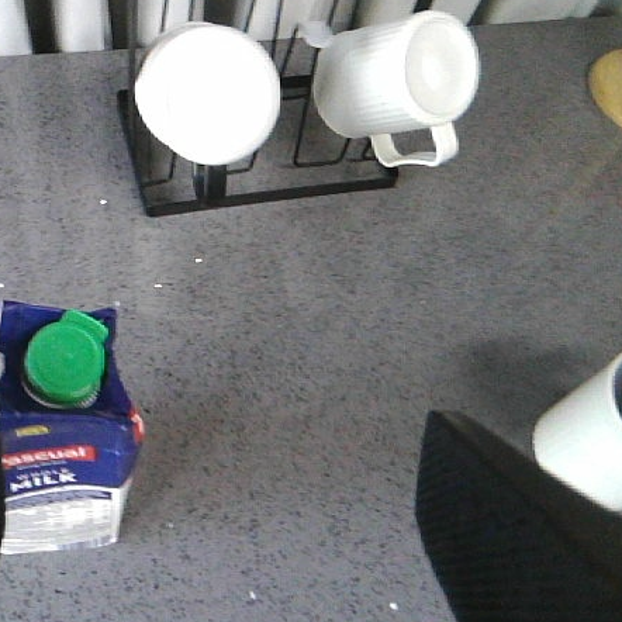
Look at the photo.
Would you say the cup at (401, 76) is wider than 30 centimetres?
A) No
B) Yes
A)
